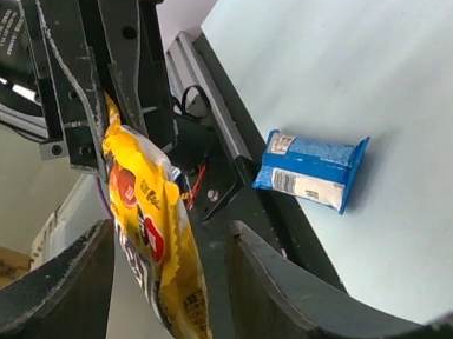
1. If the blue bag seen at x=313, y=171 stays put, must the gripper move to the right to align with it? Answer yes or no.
Yes
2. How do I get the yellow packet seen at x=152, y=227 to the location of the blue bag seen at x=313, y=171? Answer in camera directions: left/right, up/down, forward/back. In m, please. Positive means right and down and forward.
(0.126, -0.018, 0.264)
